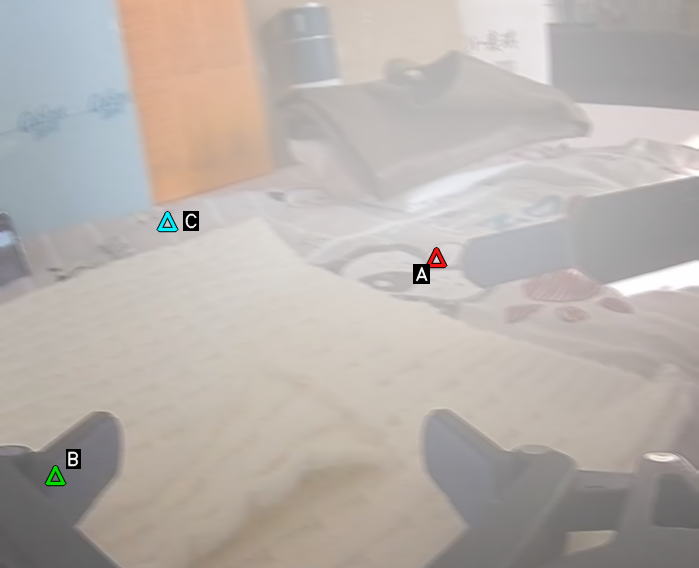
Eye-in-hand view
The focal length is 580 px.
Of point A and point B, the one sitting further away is point A.
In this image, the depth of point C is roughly 486 mm.
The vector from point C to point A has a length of 239 mm.
